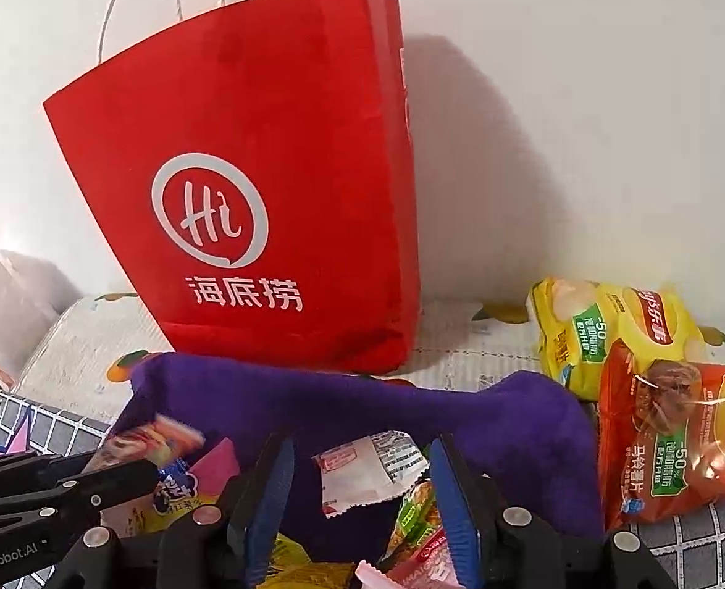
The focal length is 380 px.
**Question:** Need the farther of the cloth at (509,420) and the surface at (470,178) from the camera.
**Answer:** surface at (470,178)

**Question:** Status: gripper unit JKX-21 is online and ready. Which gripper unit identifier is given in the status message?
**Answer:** The gripper unit identifier is JKX-21.

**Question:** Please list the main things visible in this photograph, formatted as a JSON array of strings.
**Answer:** ["red paper bag", "purple fabric", "yellow snack bag", "red-orange snack bag", "small wrapped packets", "black robotic gripper with blue finger pads", "checked fabric", "pale wall"]

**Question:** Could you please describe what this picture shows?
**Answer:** A black gripper with blue finger pads is positioned over small wrapped packets surrounded by purple fabric, with a red paper bag standing behind them and two snack bags on the right.

